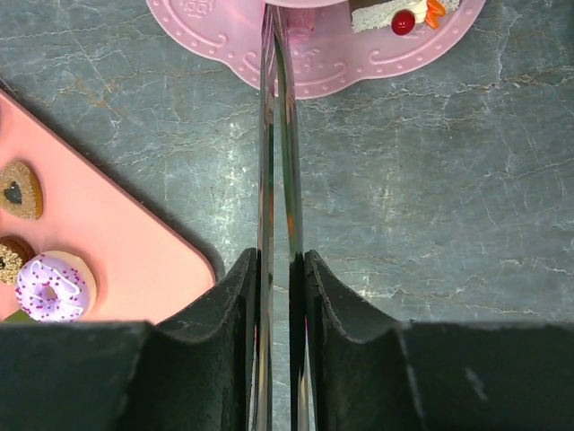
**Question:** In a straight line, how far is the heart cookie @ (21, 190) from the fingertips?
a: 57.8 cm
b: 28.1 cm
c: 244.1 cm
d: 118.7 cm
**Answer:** b

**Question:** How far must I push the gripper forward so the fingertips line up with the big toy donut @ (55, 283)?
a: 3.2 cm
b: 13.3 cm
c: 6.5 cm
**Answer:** c

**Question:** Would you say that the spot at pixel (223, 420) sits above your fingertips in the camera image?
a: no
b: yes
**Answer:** a

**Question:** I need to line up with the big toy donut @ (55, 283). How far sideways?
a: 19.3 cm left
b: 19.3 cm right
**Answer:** a

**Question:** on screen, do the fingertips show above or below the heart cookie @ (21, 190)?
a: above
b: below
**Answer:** b

